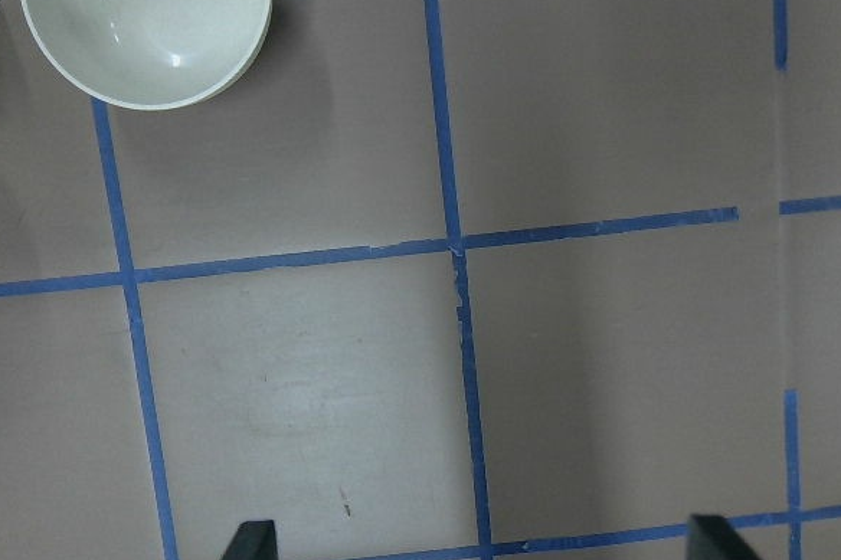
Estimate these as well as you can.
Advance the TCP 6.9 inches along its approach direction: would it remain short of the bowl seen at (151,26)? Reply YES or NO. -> YES
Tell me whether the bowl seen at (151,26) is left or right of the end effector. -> Left
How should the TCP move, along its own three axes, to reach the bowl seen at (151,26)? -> Left: 8.1 inches; up: 8.1 inches; forward: 12.9 inches
